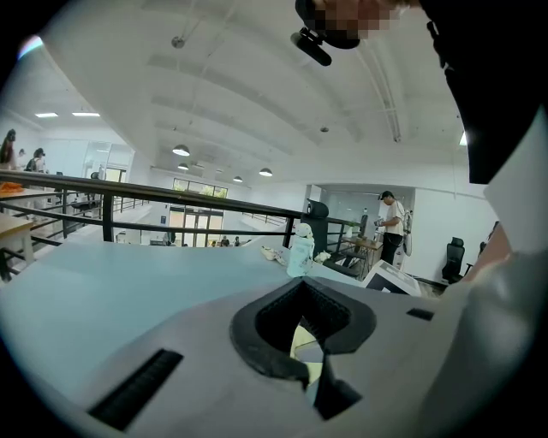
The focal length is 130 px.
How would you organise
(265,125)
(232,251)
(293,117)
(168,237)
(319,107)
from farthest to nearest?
1. (168,237)
2. (265,125)
3. (293,117)
4. (319,107)
5. (232,251)

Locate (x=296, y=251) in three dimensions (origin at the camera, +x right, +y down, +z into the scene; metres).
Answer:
(0.097, 0.144, 0.476)

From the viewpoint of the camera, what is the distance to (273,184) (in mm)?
6158

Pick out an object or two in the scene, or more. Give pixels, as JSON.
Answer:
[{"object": "black railing", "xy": [128, 191]}, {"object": "black office chair", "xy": [451, 257]}]

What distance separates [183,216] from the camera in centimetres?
586.6

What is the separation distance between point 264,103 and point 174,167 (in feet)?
18.069

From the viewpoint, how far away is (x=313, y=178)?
184.62 inches

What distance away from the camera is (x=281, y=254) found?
71.6cm

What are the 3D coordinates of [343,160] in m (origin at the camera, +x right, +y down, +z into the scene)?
(2.444, -1.830, 3.813)

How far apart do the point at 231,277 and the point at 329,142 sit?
5.085m

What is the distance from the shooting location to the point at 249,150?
212.82 inches

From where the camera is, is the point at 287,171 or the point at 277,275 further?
the point at 287,171

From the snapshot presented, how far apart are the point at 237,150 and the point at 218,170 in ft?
5.701

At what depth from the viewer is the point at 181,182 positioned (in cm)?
587.7

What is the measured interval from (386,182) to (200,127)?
6296 millimetres

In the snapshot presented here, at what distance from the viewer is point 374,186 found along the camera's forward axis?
3.248 m

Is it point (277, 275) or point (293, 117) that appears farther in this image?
point (293, 117)

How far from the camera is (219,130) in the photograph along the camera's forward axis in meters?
4.071
